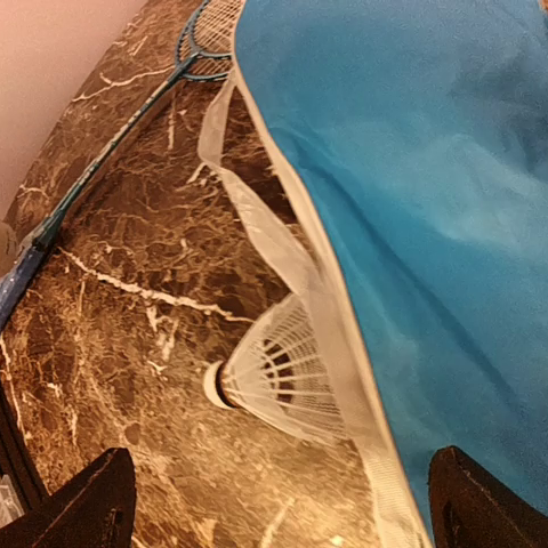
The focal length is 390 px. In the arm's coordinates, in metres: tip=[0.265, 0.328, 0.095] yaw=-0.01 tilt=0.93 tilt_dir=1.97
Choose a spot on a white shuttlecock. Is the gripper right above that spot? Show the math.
White shuttlecock: at (297, 404)
Going straight down, the gripper lands at: (364, 452)
Error right in the image ≈ -0.036 m
Error up in the image ≈ 0.024 m
Image right, in the arm's axes = (cos(yaw), sin(yaw)) = (cos(-0.01), sin(-0.01)) = (1.000, -0.010)
Image up, in the arm's axes = (-sin(yaw), cos(yaw)) = (0.010, 1.000)
Move = error right * image right + error up * image up = -0.036 * (1.000, -0.010) + 0.024 * (0.010, 1.000) = (-0.036, 0.024) m
Target = tip + move = (0.265, 0.328) + (-0.036, 0.024) = (0.229, 0.352) m
Distance to move = sqrt((-0.036)^2 + 0.024^2) = 0.043 m
Lined up (within 0.02 m)? 0.043 >= 0.02, so no
